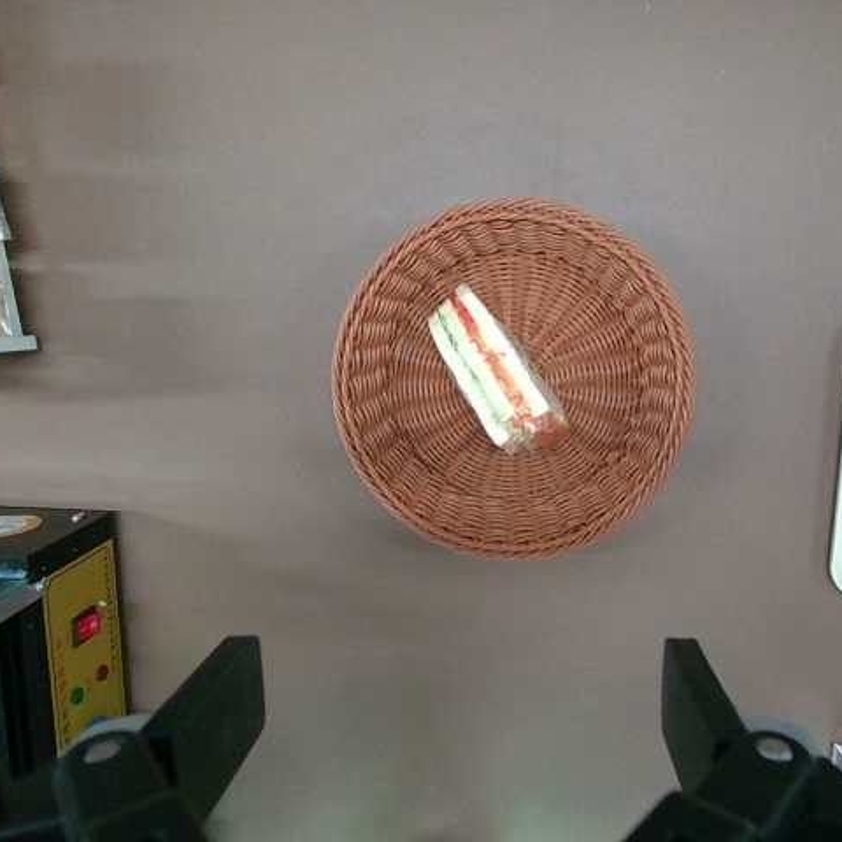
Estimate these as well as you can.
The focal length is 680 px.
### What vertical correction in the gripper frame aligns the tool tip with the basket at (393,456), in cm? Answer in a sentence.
The up/down move of the end effector in its own frame that lines it up with the basket at (393,456) is 4.1 cm down.

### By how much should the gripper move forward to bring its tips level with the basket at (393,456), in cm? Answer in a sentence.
The remaining forward travel before the fingers are even with the basket at (393,456) is 42.3 cm.

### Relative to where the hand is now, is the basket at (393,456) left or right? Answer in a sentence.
To grasp the basket at (393,456), the jaws have to slide left.

